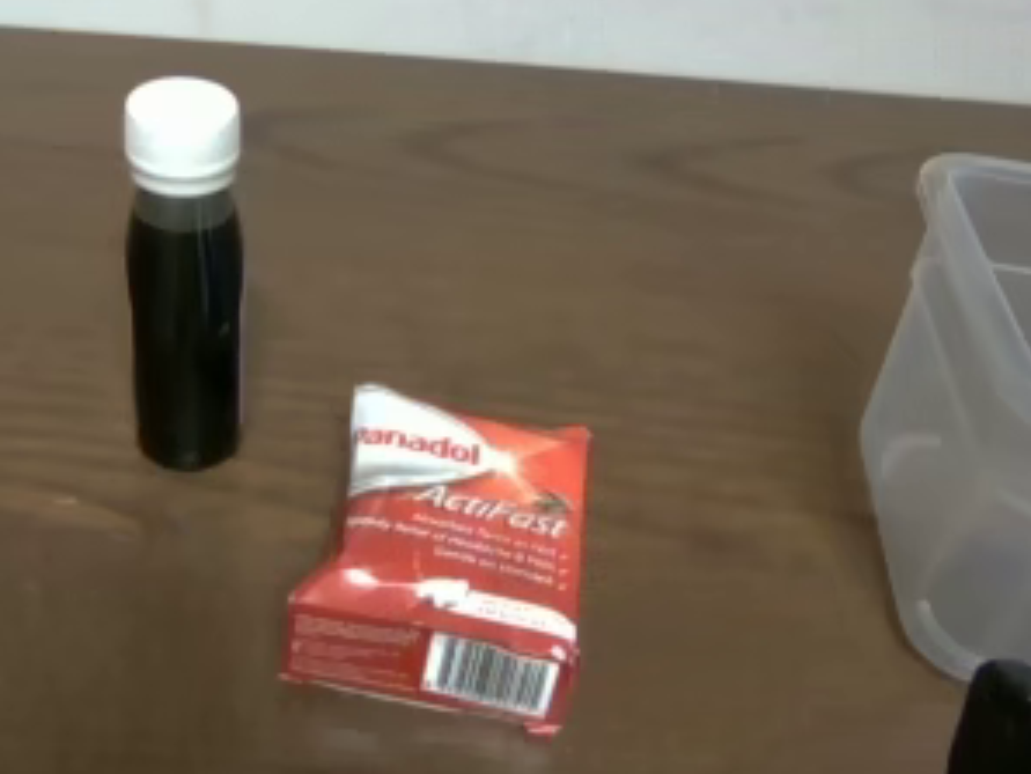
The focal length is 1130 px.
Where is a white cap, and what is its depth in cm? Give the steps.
Position in the image: (182, 112)
Edges: (182, 78), (182, 196)
Size in pixels = 196 - 78 = 118 px
Real size ≈ 3.1 cm
Depth = focal length * real size / size in pixels = 1130 * 3.1 / 118 = 29.7 cm
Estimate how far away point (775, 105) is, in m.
0.59
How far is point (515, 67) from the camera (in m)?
0.59
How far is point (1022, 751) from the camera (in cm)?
8.5
